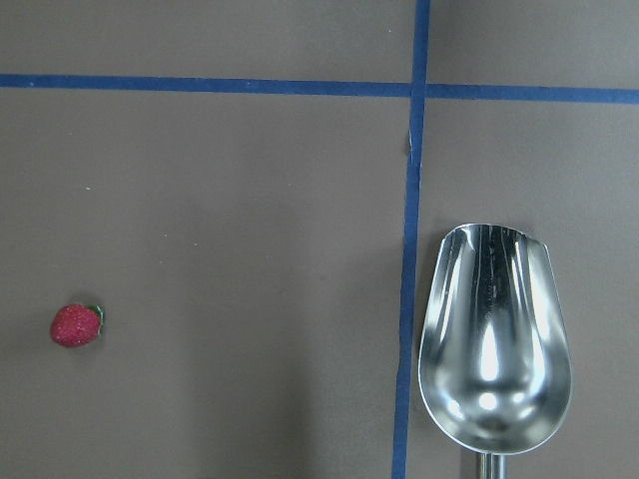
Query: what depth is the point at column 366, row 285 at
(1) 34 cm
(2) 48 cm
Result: (1) 34 cm
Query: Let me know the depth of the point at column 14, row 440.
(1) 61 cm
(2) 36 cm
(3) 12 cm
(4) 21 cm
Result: (2) 36 cm
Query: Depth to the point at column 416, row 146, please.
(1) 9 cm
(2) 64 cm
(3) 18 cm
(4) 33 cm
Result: (4) 33 cm
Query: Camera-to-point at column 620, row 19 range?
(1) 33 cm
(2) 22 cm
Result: (1) 33 cm
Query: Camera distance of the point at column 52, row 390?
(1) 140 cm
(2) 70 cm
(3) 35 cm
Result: (3) 35 cm
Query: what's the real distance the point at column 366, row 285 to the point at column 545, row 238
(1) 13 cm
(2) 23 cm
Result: (1) 13 cm
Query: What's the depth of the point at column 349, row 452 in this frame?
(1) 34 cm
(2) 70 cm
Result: (1) 34 cm
